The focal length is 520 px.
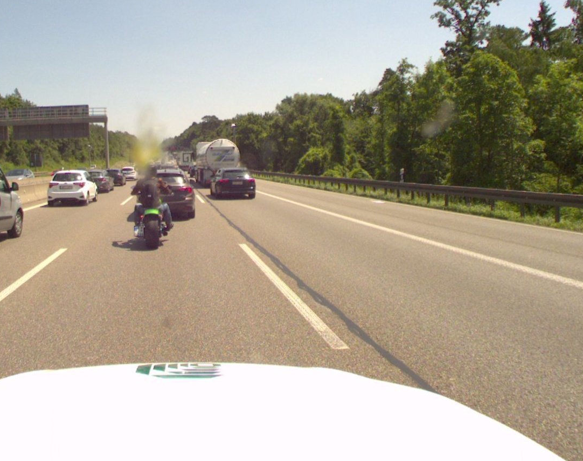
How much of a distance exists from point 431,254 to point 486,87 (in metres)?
28.9

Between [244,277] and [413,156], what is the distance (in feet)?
139

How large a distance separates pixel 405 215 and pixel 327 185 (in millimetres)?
17381

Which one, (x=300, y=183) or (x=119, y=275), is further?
(x=300, y=183)

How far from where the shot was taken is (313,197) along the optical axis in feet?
83.6

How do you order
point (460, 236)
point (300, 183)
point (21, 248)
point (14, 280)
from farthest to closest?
point (300, 183), point (460, 236), point (21, 248), point (14, 280)

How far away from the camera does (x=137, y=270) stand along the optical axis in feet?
24.7

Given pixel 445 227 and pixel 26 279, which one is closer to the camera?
pixel 26 279

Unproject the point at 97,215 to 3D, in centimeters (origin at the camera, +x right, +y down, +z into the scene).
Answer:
(-635, -42, 1629)

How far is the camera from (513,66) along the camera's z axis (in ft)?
147

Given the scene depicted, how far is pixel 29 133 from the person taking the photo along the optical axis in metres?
58.2

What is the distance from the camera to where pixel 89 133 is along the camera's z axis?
60.1 metres

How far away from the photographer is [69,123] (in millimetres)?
58102

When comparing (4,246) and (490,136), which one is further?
(490,136)

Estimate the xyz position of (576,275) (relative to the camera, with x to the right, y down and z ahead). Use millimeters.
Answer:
(3627, 526, 8127)

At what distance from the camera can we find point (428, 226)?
1386cm

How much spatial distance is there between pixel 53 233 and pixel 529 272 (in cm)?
960

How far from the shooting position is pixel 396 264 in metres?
8.62

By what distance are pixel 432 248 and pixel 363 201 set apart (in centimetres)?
1216

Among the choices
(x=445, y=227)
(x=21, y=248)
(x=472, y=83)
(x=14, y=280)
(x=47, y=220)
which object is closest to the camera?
(x=14, y=280)

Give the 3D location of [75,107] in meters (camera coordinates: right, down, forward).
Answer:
(-26.53, -14.81, 59.27)

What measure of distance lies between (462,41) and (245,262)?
2054 inches

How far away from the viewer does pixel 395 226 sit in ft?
45.7
